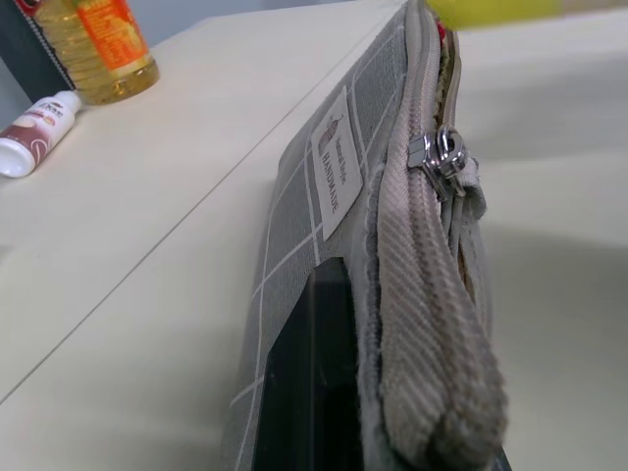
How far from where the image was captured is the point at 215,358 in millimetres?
173

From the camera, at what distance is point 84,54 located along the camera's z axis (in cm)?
45.5

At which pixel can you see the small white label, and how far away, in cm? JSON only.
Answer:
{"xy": [335, 168], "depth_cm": 12.8}

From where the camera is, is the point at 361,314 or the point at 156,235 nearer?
the point at 361,314

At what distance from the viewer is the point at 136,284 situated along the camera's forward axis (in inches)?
8.84

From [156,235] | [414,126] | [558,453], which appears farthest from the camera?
[156,235]

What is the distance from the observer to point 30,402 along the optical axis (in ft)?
0.59

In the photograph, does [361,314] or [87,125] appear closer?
[361,314]

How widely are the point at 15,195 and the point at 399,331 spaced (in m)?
0.42

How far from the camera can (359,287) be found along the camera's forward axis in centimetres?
7.1

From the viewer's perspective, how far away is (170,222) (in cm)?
26.4

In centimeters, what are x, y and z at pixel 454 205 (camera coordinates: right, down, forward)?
(3.0, -0.7, 8.2)

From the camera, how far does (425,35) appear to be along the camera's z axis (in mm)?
111

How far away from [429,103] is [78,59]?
514mm

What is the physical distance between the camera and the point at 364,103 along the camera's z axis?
12.5cm

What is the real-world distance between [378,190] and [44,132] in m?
0.45

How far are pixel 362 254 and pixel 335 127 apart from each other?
7.7 cm

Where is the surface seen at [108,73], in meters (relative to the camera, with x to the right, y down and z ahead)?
(-0.253, -0.202, 0.470)
